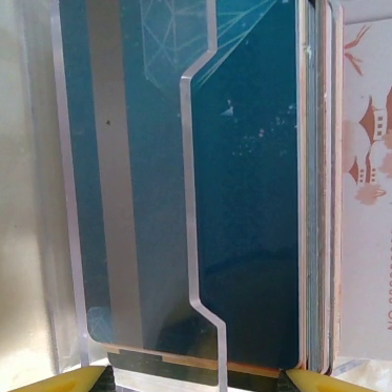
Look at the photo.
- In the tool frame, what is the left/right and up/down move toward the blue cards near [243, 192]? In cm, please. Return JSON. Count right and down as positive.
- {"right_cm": 1, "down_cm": -4}
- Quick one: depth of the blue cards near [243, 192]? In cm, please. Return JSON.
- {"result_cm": 8}
